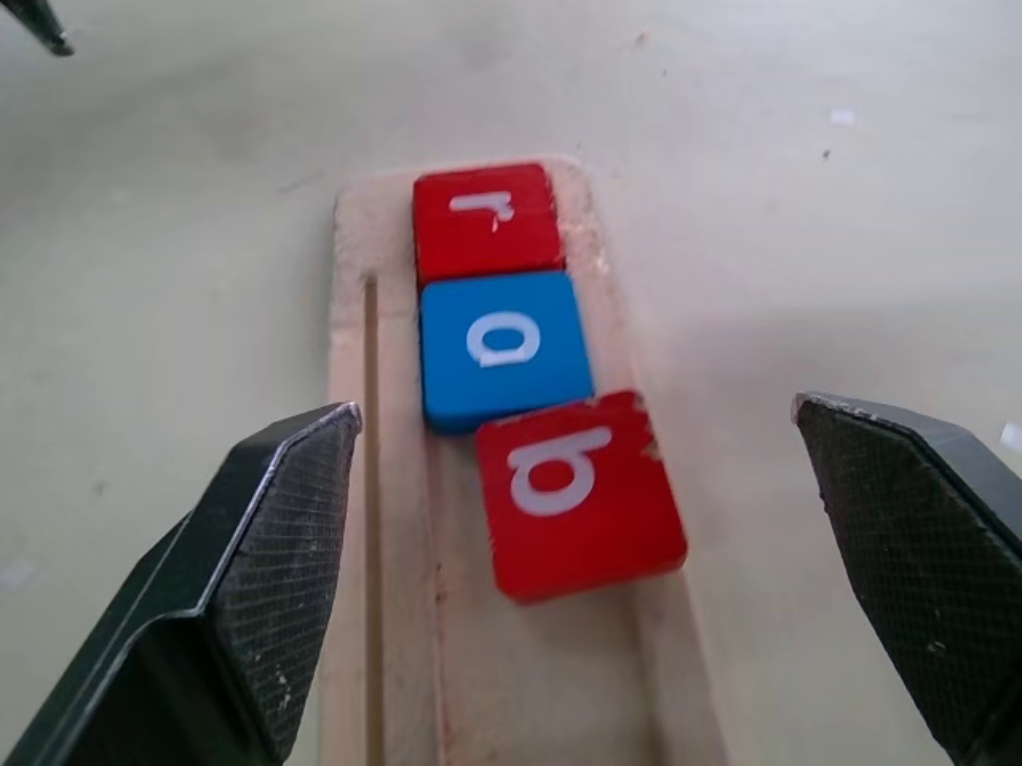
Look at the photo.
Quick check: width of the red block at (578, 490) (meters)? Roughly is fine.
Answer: 0.03 meters, roughly.
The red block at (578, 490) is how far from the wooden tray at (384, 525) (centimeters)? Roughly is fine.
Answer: Straight line: 3 centimeters.
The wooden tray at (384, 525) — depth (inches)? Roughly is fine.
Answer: The depth is 4 inches.
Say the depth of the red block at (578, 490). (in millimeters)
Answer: I'd say 104 millimeters.
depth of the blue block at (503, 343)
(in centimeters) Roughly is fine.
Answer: About 12 centimeters.
